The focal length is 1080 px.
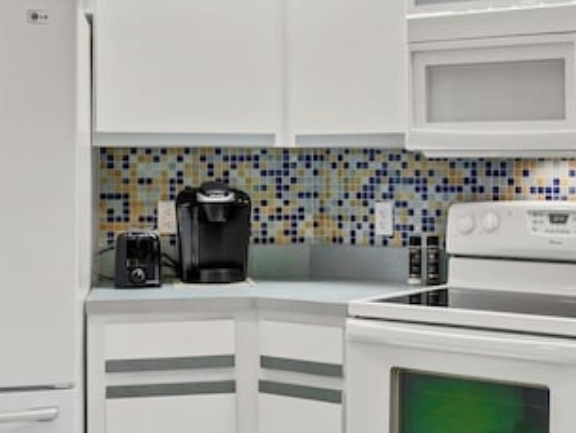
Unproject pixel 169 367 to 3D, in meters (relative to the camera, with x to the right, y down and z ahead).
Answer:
(-0.34, 0.44, 3.20)

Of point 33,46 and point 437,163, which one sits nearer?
point 33,46

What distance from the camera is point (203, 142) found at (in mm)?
3451

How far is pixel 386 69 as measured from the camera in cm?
327

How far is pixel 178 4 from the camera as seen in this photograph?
11.2 ft

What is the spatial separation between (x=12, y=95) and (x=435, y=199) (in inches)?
54.7

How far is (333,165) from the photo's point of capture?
3.80 meters

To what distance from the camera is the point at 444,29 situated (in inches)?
123

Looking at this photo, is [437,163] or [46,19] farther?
[437,163]

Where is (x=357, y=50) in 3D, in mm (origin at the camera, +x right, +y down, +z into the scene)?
(215, -512, 3326)

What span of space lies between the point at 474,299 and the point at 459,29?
30.8 inches

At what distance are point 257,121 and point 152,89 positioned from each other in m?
0.34

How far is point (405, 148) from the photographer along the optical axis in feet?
10.8

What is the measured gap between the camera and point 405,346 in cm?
291

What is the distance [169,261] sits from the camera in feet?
11.9

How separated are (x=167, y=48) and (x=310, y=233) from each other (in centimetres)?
85

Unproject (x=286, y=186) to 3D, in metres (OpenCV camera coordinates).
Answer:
(-0.01, -0.11, 3.82)

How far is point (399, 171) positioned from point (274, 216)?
473mm

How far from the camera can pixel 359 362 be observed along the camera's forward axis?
3008 millimetres

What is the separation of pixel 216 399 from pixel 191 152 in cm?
94
